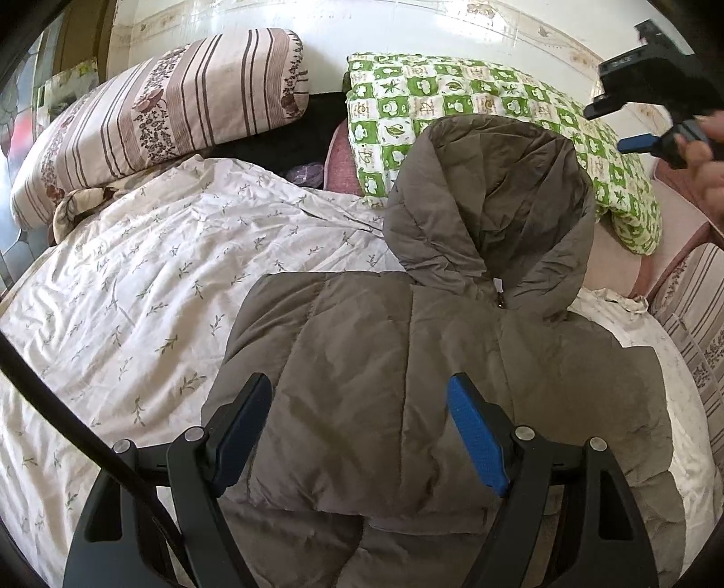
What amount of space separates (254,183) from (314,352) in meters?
0.350

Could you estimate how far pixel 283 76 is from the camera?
32.0 cm

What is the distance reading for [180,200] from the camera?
368mm

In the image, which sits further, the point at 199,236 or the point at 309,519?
the point at 199,236

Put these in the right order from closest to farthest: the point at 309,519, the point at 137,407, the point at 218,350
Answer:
the point at 309,519 < the point at 137,407 < the point at 218,350

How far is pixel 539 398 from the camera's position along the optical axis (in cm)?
15.4

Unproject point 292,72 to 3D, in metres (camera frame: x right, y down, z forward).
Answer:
(-0.109, -0.367, 0.322)

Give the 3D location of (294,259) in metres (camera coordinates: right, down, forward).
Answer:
(-0.082, -0.053, 0.340)

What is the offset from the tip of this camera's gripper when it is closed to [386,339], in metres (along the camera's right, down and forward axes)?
(0.017, -0.010, 0.045)

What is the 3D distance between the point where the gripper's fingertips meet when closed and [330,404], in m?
0.028

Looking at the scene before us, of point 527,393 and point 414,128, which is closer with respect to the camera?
point 527,393

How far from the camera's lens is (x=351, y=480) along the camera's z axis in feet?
0.372

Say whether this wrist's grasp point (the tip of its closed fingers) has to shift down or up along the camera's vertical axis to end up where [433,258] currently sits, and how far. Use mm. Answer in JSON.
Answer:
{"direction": "up", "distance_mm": 82}

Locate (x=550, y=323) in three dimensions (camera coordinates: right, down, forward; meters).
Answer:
(0.227, 0.025, 0.276)

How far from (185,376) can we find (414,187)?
0.928ft

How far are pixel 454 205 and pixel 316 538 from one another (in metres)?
0.304

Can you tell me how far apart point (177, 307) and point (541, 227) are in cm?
44.8

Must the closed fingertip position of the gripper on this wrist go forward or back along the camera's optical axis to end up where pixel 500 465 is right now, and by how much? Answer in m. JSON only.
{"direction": "back", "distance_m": 0.071}

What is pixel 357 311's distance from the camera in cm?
19.4

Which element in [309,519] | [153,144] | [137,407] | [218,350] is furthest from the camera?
[153,144]

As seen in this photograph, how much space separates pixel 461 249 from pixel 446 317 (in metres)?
0.119

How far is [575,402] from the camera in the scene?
0.528 feet

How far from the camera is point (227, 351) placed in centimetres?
17.6

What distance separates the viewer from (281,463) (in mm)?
116

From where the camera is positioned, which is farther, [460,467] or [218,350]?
[218,350]

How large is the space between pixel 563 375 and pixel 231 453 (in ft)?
0.773

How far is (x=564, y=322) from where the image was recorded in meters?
0.289
